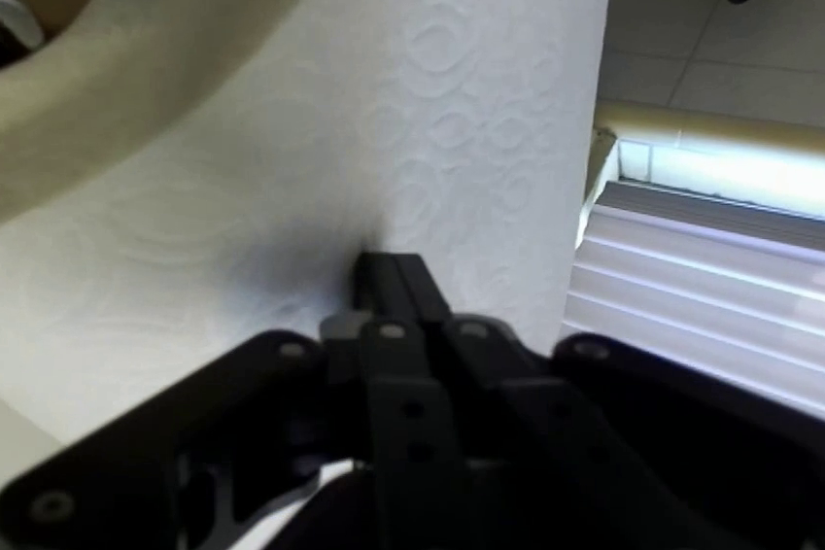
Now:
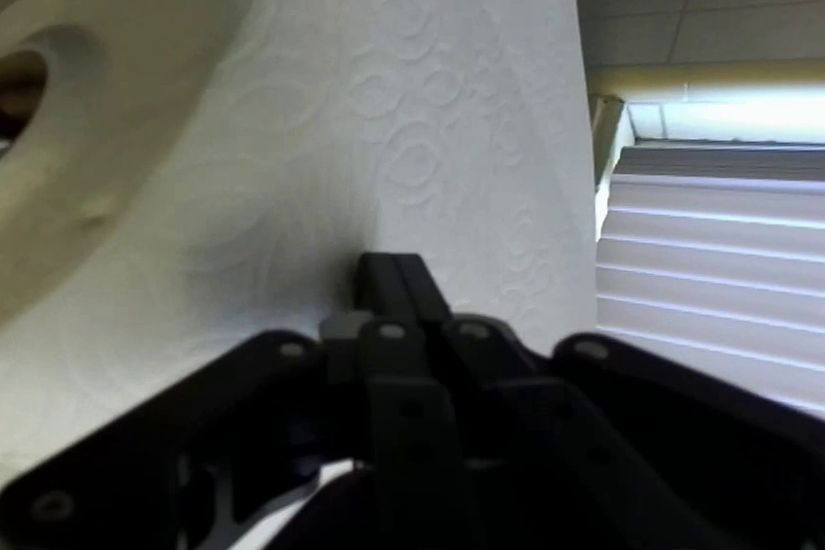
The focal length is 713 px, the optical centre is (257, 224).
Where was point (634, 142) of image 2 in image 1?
[618, 178]
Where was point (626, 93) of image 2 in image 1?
[620, 129]
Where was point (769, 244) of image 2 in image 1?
[733, 298]
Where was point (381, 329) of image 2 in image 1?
on the gripper
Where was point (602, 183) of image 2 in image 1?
[583, 212]
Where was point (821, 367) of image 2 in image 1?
hidden
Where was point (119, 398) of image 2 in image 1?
[78, 302]
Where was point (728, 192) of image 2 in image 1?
[702, 242]
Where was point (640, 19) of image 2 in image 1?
[647, 60]
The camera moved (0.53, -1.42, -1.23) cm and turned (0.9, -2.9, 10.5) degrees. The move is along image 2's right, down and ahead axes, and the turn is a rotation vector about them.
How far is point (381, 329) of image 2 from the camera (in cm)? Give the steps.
Match in image 1: it moves with the camera, so can't triangulate
Depth ≈ 12.7 cm
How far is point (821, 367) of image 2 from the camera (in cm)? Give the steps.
Match in image 1: hidden, so can't triangulate
Depth ≈ 36.1 cm
